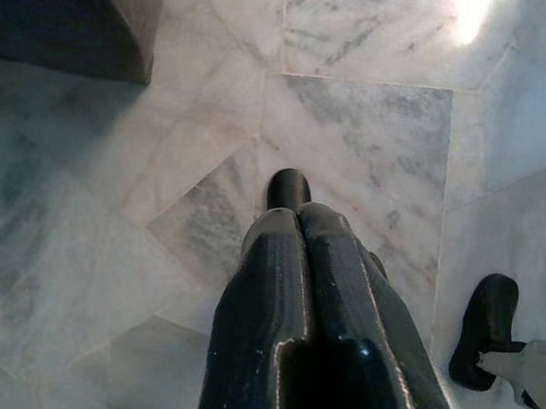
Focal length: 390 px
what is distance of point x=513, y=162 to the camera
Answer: Around 642 mm.
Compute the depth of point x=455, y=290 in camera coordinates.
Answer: Around 649 mm.
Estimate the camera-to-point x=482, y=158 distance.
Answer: Around 640 mm.
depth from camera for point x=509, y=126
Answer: Around 639 mm.
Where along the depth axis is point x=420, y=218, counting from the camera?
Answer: Around 641 mm.
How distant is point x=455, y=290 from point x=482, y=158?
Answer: Around 229 mm.
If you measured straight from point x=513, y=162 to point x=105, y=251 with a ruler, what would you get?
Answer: Around 697 mm.
